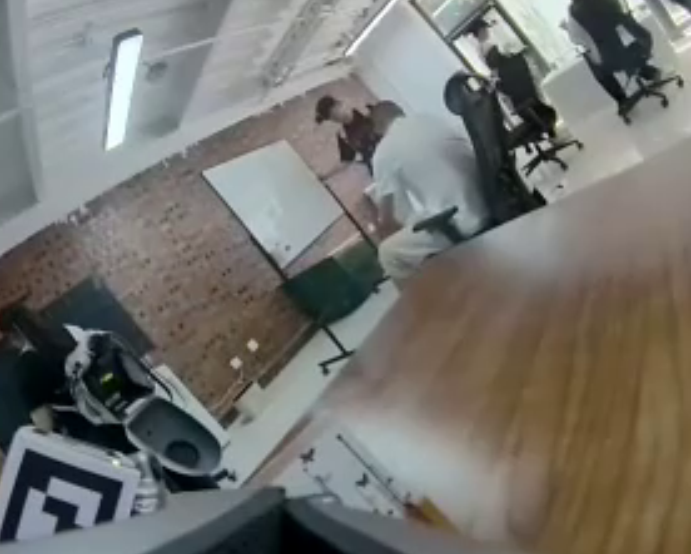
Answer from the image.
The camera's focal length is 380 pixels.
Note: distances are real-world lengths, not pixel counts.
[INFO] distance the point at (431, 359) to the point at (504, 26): 588 centimeters.
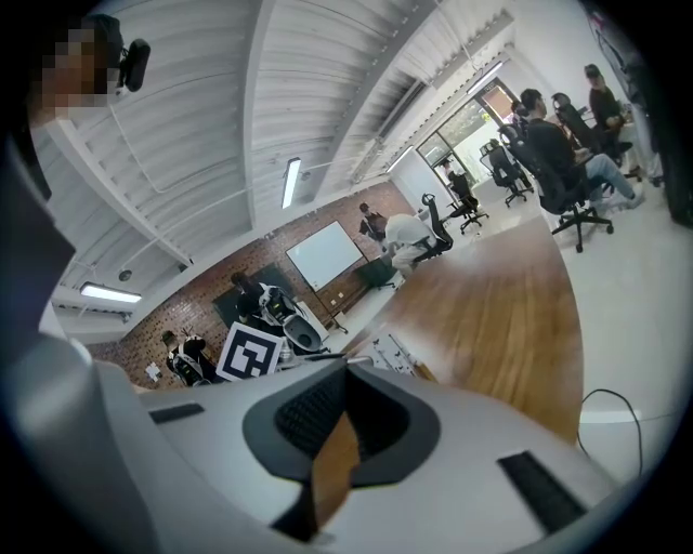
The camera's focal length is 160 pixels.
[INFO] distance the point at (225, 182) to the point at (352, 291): 329 centimeters.
